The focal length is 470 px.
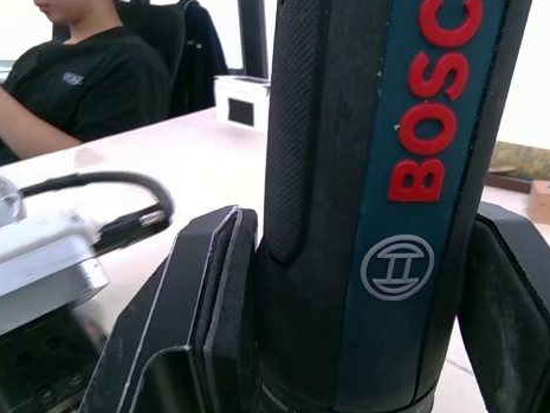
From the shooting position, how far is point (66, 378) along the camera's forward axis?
14.6 centimetres

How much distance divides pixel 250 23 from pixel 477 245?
98.5 cm

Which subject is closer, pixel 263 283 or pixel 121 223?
pixel 263 283

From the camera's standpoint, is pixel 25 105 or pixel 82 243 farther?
pixel 25 105

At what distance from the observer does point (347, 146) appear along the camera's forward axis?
62 millimetres

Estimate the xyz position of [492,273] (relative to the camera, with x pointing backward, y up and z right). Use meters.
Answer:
(-0.071, -0.011, 0.034)

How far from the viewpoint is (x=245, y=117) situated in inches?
29.51

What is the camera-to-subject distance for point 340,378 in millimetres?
78

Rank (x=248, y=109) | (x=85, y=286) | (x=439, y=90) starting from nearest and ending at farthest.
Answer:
(x=439, y=90), (x=85, y=286), (x=248, y=109)

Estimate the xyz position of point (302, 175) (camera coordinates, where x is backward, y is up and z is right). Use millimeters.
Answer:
(-67, 4, 4)

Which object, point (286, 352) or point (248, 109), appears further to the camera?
point (248, 109)

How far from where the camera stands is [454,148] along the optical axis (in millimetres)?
62

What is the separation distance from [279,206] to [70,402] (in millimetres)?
115

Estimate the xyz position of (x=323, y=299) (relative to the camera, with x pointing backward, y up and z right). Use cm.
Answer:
(-7.1, -1.4, 0.7)

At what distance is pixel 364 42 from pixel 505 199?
49.7cm

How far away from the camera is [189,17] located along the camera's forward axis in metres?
1.07

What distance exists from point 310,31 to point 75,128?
95.4 centimetres

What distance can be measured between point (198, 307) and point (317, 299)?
19 millimetres

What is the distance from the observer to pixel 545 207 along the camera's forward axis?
1.439 ft

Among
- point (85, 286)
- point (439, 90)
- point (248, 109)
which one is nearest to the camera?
point (439, 90)

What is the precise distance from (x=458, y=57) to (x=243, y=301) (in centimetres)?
4.4

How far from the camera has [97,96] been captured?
35.68 inches

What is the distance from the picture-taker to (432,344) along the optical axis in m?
0.08
